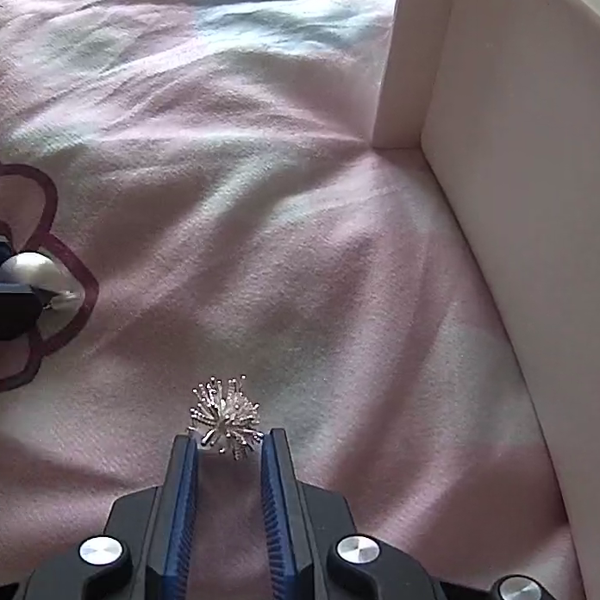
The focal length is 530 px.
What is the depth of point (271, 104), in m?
0.182
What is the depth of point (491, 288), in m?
0.149
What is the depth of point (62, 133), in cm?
16.4
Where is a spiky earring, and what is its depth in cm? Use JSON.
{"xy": [225, 413], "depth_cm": 12.8}
